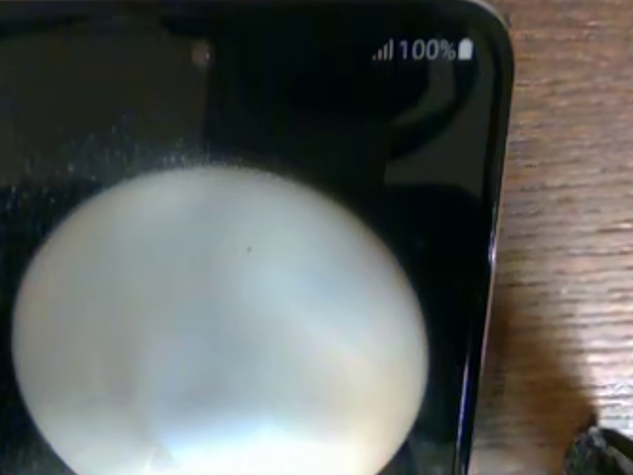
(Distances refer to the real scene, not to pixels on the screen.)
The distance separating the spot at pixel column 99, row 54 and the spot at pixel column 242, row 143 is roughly 1.9cm.
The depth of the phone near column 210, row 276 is 7.6cm.
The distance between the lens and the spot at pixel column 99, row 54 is 7.1cm.
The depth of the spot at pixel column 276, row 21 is 7.1cm.
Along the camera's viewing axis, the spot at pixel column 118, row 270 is 7.6cm out.
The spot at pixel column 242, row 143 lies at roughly 7.5cm from the camera.
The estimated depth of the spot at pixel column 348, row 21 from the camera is 7.1cm.
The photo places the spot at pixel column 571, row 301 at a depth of 9.1cm.
